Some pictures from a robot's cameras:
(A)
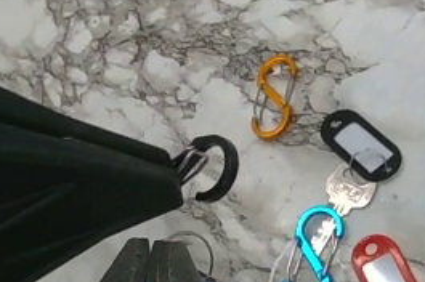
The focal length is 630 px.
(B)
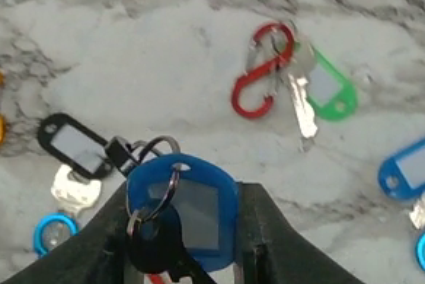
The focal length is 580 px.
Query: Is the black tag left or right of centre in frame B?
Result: Left.
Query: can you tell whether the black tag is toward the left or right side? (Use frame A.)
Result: Right.
